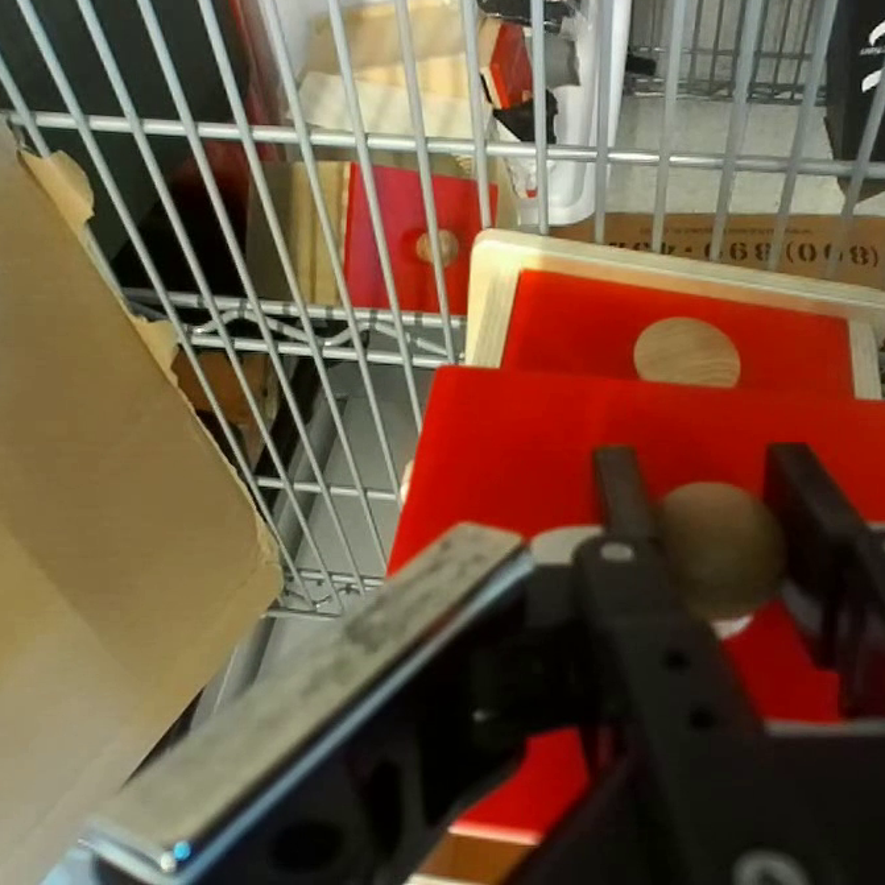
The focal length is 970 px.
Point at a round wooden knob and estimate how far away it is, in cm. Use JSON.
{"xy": [685, 352], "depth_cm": 29.7}
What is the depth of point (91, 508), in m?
0.42
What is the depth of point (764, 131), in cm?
96.3
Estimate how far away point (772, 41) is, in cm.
96.4
